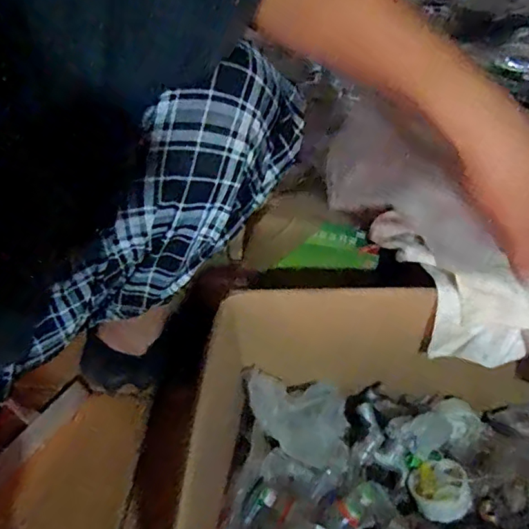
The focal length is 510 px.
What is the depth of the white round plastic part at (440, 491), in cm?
52.0
